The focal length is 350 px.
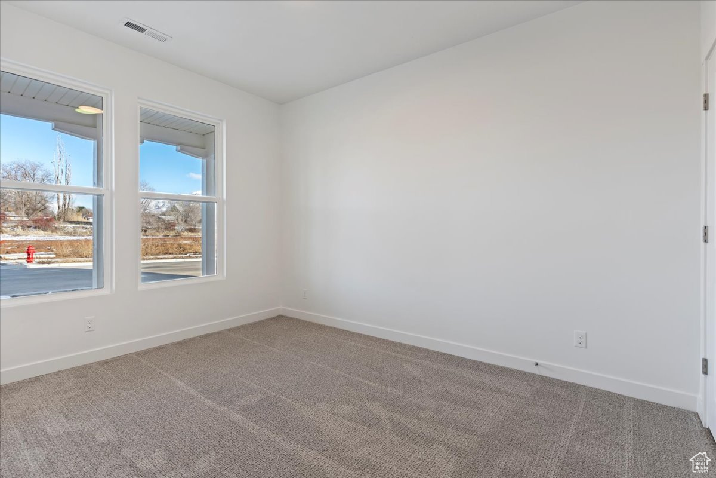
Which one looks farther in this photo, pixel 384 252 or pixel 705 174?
pixel 384 252

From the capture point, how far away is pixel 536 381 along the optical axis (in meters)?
2.68

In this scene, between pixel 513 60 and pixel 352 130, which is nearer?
pixel 513 60

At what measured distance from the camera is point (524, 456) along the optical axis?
71.1 inches

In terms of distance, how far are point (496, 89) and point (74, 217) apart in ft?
12.6

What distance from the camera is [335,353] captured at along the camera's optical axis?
3.31 meters

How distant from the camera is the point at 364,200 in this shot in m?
3.92

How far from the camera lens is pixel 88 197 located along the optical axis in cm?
312

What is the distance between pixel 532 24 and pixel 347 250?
2716mm

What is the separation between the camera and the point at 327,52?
132 inches

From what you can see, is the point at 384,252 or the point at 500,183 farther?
the point at 384,252

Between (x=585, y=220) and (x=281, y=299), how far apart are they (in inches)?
142

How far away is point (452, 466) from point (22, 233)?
3.54 m

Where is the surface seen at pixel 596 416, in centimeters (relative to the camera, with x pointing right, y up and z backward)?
(149, -111, -218)

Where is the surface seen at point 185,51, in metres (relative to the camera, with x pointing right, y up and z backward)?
(-1.64, 1.78, -3.31)

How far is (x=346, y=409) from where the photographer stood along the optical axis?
2277mm

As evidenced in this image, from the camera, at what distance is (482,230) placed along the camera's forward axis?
10.1 feet

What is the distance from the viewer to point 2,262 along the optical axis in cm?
273

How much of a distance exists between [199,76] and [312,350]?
10.4 feet

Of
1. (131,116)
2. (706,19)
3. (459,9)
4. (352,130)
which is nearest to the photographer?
(706,19)

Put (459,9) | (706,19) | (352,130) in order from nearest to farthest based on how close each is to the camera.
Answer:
(706,19), (459,9), (352,130)

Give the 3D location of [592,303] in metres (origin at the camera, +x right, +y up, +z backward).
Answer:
(1.74, -0.48, -2.59)

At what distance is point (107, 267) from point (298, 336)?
1939 millimetres
